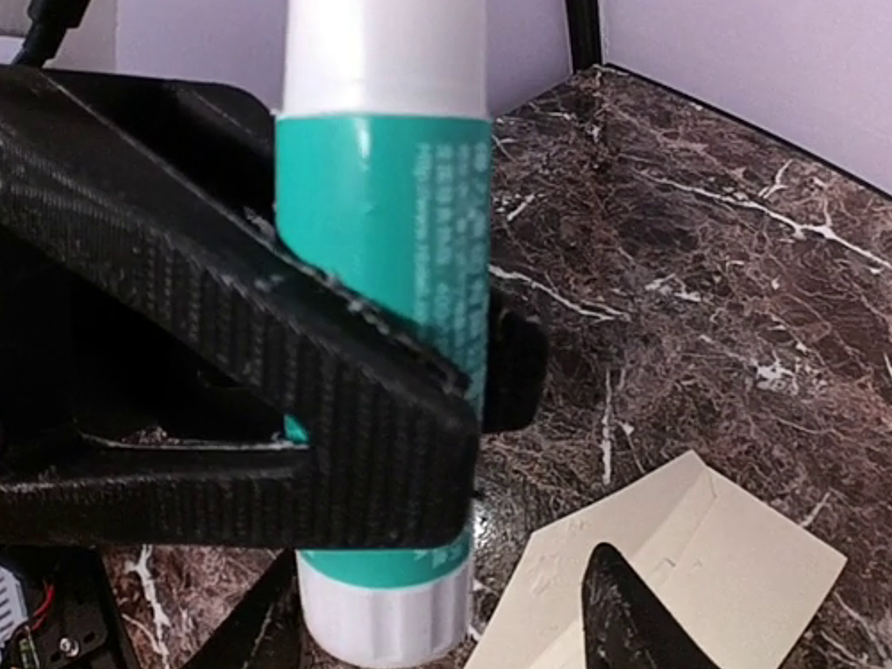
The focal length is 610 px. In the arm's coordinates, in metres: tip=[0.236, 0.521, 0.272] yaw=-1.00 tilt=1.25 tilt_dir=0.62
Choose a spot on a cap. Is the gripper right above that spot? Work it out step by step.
Cap: at (384, 22)
Where the gripper would land: (448, 573)
Error right in the picture ≈ 0.007 m, ignoring height (the point only appears left of the landing spot because of the viewpoint)
Error up in the picture ≈ 0.023 m
Picture right, in the arm's axes = (cos(yaw), sin(yaw)) = (cos(-1.00), sin(-1.00)) = (0.540, -0.841)
Picture up, in the arm's axes = (-sin(yaw), cos(yaw)) = (0.841, 0.540)
Move = error right × picture right + error up × picture up = 0.007 × (0.540, -0.841) + 0.023 × (0.841, 0.540) = (0.023, 0.007) m
Target = tip + move = (0.236, 0.521) + (0.023, 0.007) = (0.259, 0.528) m
Distance to move = √(0.023² + 0.007²) = 0.024 m
Lined up (within 0.02 m)? 0.024 ≥ 0.02, so no
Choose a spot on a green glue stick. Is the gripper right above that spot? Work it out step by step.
Green glue stick: at (384, 120)
Where the gripper would land: (448, 573)
Error right in the picture ≈ 0.006 m, ignoring height (the point only appears left of the landing spot because of the viewpoint)
Error up in the picture ≈ 0.017 m
Picture right, in the arm's axes = (cos(yaw), sin(yaw)) = (cos(-1.00), sin(-1.00)) = (0.540, -0.841)
Picture up, in the arm's axes = (-sin(yaw), cos(yaw)) = (0.841, 0.540)
Move = error right × picture right + error up × picture up = 0.006 × (0.540, -0.841) + 0.017 × (0.841, 0.540) = (0.018, 0.004) m
Target = tip + move = (0.236, 0.521) + (0.018, 0.004) = (0.254, 0.525) m
Distance to move = √(0.018² + 0.004²) = 0.018 m
Lined up (within 0.02 m)? 0.018 < 0.02, so yes
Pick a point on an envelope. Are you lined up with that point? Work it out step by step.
Envelope: at (741, 575)
Where the gripper would land: (448, 573)
Error right in the picture ≈ 0.127 m
Error up in the picture ≈ 0.055 m
Picture right, in the arm's axes = (cos(yaw), sin(yaw)) = (cos(-1.00), sin(-1.00)) = (0.540, -0.841)
Picture up, in the arm's axes = (-sin(yaw), cos(yaw)) = (0.841, 0.540)
Move = error right × picture right + error up × picture up = 0.127 × (0.540, -0.841) + 0.055 × (0.841, 0.540) = (0.115, -0.077) m
Target = tip + move = (0.236, 0.521) + (0.115, -0.077) = (0.351, 0.444) m
Distance to move = √(0.115² + (-0.077)²) = 0.138 m
Lined up (within 0.02 m)? 0.138 ≥ 0.02, so no
